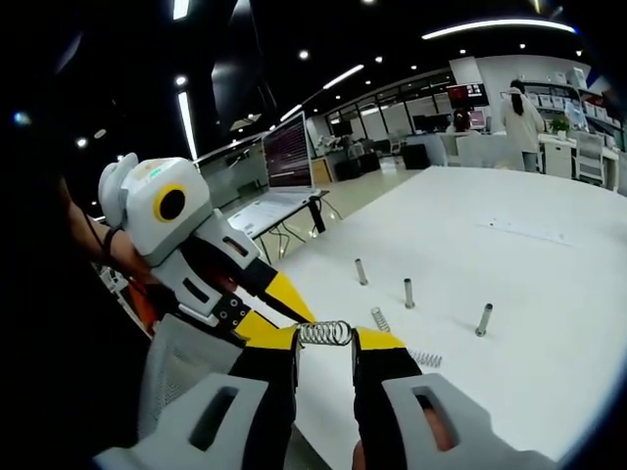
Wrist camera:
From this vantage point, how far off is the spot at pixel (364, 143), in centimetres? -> Somewhere near 506.2 centimetres.
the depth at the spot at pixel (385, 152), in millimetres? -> Roughly 4989 millimetres from the viewpoint.
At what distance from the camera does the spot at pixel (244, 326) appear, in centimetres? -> The spot at pixel (244, 326) sits about 12.6 centimetres away.
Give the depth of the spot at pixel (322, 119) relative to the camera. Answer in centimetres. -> 544.4 centimetres, roughly.
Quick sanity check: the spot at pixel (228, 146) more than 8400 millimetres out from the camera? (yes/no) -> No
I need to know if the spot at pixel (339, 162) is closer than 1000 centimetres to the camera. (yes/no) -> Yes
